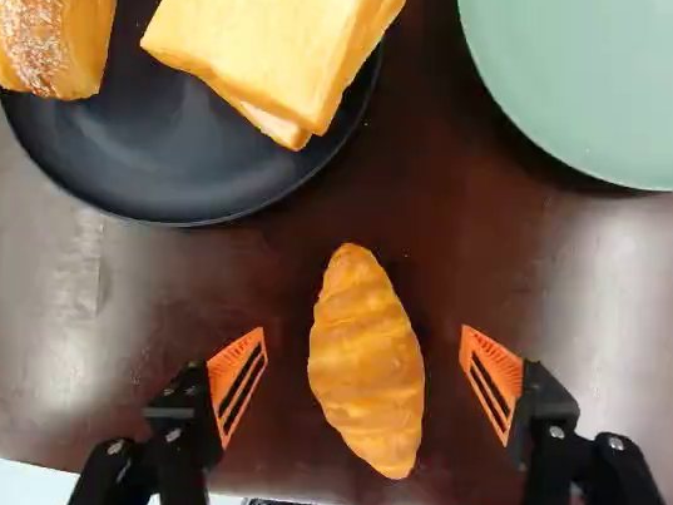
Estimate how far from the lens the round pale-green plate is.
0.179 m
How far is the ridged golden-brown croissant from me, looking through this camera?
0.153 m
